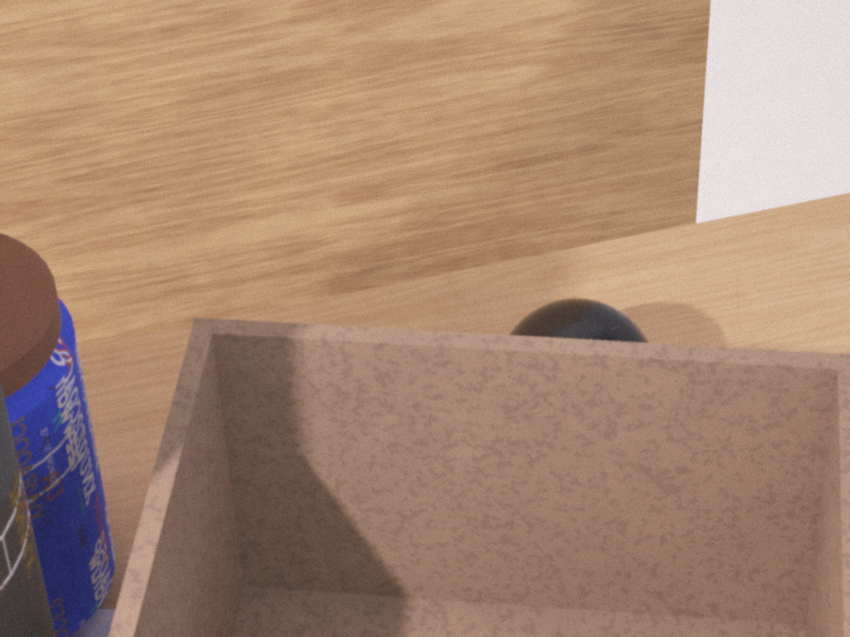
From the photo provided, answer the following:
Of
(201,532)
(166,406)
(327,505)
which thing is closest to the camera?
(201,532)

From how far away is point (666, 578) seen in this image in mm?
758

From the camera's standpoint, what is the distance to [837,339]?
2.851 ft

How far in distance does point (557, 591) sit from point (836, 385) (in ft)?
0.431

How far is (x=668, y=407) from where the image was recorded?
2.314 feet

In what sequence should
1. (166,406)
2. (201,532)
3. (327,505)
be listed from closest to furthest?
(201,532)
(327,505)
(166,406)

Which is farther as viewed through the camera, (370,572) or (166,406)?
(166,406)

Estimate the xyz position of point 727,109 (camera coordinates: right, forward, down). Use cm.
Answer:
(28.8, 222.2, -19.9)

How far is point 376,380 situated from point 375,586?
97 mm

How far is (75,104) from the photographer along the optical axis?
113.0 centimetres

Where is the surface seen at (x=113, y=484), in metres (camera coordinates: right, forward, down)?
(-0.110, 0.825, 0.059)

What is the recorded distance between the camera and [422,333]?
70.3cm

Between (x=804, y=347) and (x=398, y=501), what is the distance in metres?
0.197

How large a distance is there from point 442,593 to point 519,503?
0.175 feet

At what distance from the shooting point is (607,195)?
1261 mm

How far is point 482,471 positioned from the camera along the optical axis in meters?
0.734

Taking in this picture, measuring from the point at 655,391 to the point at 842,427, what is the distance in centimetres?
6.0

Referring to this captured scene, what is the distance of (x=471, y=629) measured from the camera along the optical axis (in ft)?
2.523

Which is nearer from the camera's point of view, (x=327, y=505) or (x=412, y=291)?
(x=327, y=505)

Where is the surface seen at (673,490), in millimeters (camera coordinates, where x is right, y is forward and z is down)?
(78, 730, 54)

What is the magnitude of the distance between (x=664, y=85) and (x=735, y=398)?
0.542 metres

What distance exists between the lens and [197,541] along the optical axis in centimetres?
70.1
